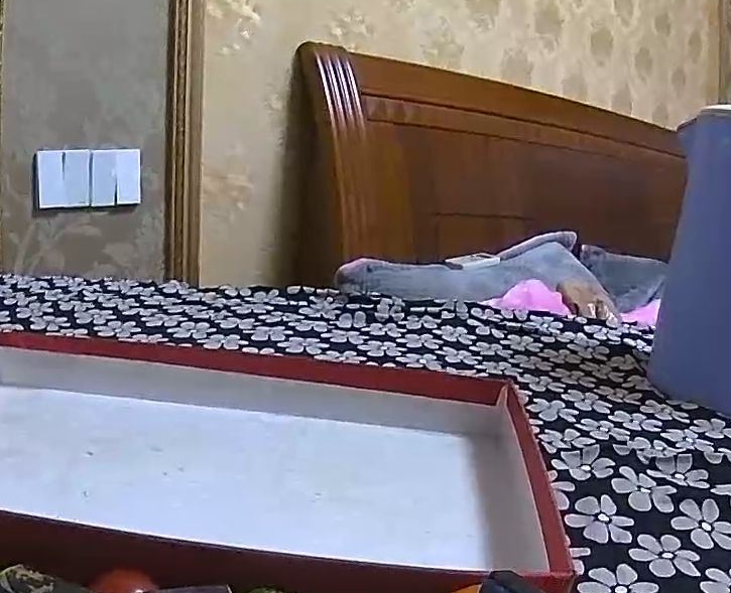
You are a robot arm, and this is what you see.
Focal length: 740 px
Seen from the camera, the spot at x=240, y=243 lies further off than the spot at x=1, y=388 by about 0.93 metres.
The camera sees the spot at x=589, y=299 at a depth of 1.22 metres.
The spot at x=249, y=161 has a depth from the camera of 1.34 metres.
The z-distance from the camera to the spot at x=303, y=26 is 1.38 metres.
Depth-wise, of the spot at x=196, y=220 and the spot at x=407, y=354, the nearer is the spot at x=407, y=354.
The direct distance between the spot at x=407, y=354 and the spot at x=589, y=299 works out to 0.72 metres.
